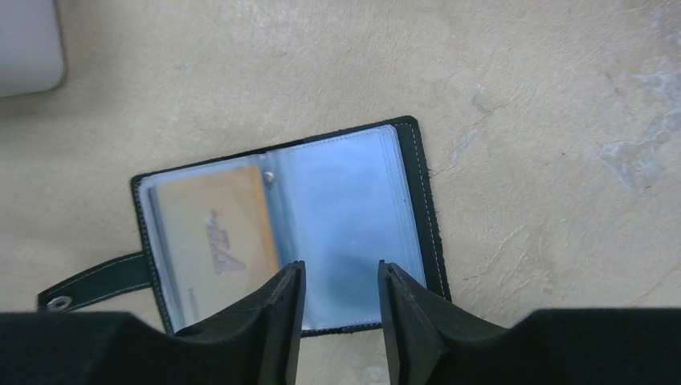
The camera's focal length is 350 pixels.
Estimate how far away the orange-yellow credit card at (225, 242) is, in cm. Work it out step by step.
Physical span ≈ 5.7 cm
Edges: (166, 255), (272, 232)
Apparent span = √((272 − 166)² + (255 − 232)²) = 108 px
Distance = focal length × physical span ÷ apparent span = 350 × 5.7 ÷ 108 = 18.5 cm
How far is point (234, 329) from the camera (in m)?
0.08
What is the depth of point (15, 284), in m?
0.21
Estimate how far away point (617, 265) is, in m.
0.17
